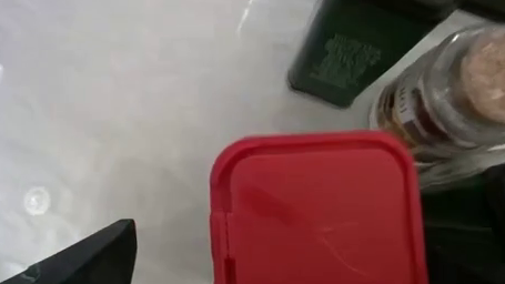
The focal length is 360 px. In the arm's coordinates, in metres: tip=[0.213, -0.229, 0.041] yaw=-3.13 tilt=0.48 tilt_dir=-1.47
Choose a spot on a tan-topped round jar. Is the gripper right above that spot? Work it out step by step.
Tan-topped round jar: at (484, 85)
Spot straight below the gripper: (265, 239)
Offset right in the picture ~ 0.065 m
Offset up in the picture ~ 0.045 m
Picture right, in the arm's axes = (cos(yaw), sin(yaw)) = (cos(-3.13), sin(-3.13)) = (-1.000, -0.012)
Picture up, in the arm's axes = (-sin(yaw), cos(yaw)) = (0.012, -1.000)
Move = offset right * picture right + offset up * picture up = 0.065 * (-1.000, -0.012) + 0.045 * (0.012, -1.000) = (-0.064, -0.046) m
Goal = tip + move = (0.213, -0.229) + (-0.064, -0.046) = (0.149, -0.275) m
Length of the move = sqrt((-0.064)**2 + (-0.046)**2) = 0.079 m
Lined up (within 0.02 m)? 0.079 >= 0.02, so no
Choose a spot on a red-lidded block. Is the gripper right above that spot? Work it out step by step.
Red-lidded block: at (317, 256)
Spot straight below the gripper: (265, 239)
Offset right in the picture ~ 0.009 m
Offset up in the picture ~ -0.002 m
Picture right, in the arm's axes = (cos(yaw), sin(yaw)) = (cos(-3.13), sin(-3.13)) = (-1.000, -0.012)
Picture up, in the arm's axes = (-sin(yaw), cos(yaw)) = (0.012, -1.000)
Move = offset right * picture right + offset up * picture up = 0.009 * (-1.000, -0.012) + (-0.002) * (0.012, -1.000) = (-0.009, 0.002) m
Goal = tip + move = (0.213, -0.229) + (-0.009, 0.002) = (0.204, -0.227) m
Length of the move = sqrt((-0.009)**2 + 0.002**2) = 0.009 m
Lined up (within 0.02 m)? 0.009 < 0.02, so yes
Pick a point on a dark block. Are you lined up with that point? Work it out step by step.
Dark block: at (344, 46)
Spot straight below the gripper: (265, 239)
Offset right in the picture ~ 0.026 m
Offset up in the picture ~ 0.061 m
Picture right, in the arm's axes = (cos(yaw), sin(yaw)) = (cos(-3.13), sin(-3.13)) = (-1.000, -0.012)
Picture up, in the arm's axes = (-sin(yaw), cos(yaw)) = (0.012, -1.000)
Move = offset right * picture right + offset up * picture up = 0.026 * (-1.000, -0.012) + 0.061 * (0.012, -1.000) = (-0.025, -0.061) m
Goal = tip + move = (0.213, -0.229) + (-0.025, -0.061) = (0.188, -0.290) m
Length of the move = sqrt((-0.025)**2 + (-0.061)**2) = 0.066 m
Lined up (within 0.02 m)? 0.066 >= 0.02, so no
